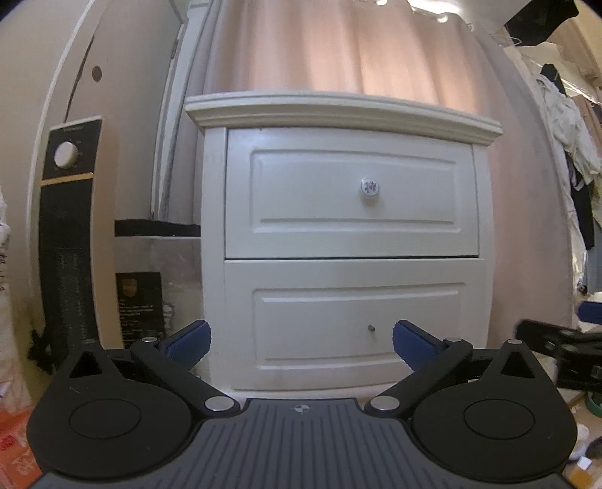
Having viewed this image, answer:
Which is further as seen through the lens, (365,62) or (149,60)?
(365,62)

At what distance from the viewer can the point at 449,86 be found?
81.1cm

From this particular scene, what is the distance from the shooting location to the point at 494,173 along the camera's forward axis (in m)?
0.813

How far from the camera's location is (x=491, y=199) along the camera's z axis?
36.2 centimetres

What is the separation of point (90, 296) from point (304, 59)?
0.874 metres

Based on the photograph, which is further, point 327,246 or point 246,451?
point 327,246

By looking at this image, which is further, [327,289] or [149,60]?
[149,60]

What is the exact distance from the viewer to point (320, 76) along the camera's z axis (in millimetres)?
760

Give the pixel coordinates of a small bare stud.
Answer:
(371, 328)

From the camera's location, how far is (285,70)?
74.5cm

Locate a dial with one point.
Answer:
(66,155)

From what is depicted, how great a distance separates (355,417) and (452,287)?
376mm

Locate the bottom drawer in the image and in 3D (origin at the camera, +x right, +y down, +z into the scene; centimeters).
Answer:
[353, 323], at (6.8, 9.1, 35.6)

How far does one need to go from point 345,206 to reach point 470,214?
7.77 inches

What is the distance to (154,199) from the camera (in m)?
0.689

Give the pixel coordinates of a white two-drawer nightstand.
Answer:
(340,112)

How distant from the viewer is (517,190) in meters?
0.794

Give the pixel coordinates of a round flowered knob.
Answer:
(370, 186)

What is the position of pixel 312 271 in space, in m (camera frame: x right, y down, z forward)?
(0.013, 0.022, 0.350)

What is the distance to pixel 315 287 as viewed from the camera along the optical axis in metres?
0.352

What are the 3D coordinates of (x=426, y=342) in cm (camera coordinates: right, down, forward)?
(5.1, 3.7, 10.4)

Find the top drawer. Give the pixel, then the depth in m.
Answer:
(349, 192), 0.344 m

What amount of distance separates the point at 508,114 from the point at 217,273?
1144 mm
